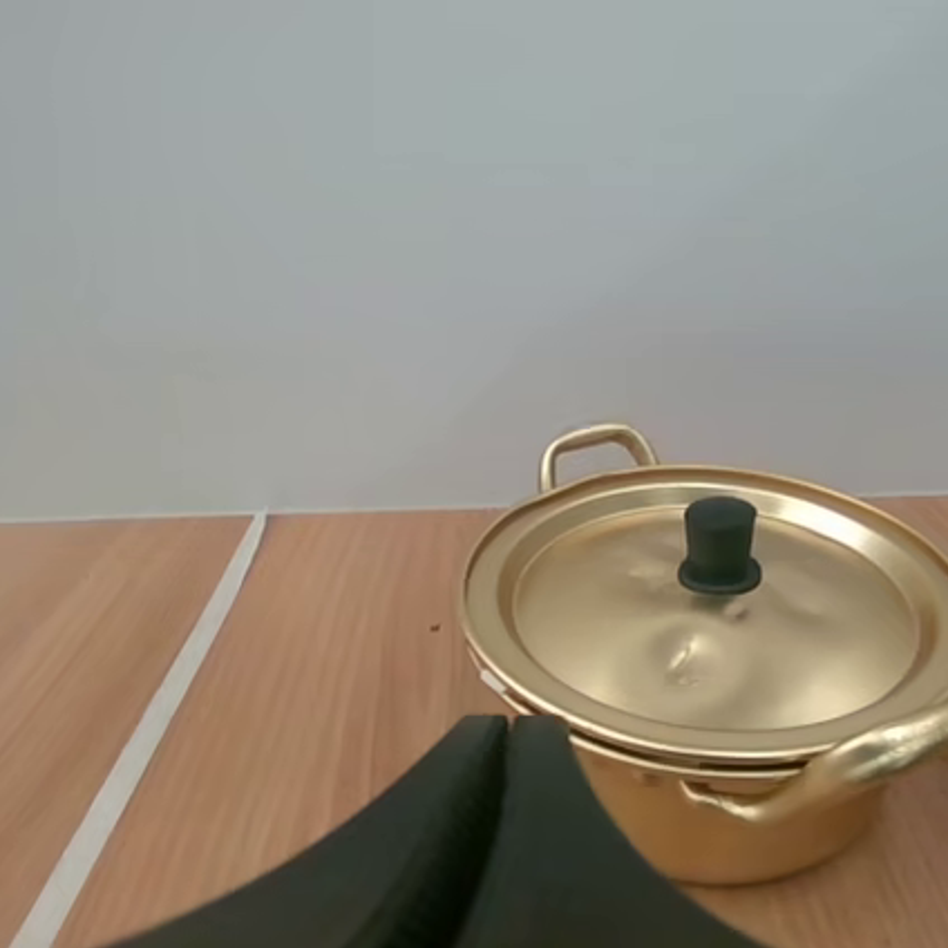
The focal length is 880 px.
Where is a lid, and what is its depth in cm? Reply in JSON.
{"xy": [696, 613], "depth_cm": 27.4}
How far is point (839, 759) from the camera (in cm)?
21.0
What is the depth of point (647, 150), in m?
0.42
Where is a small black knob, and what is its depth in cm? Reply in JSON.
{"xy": [716, 569], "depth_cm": 28.1}
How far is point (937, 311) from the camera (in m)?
0.46
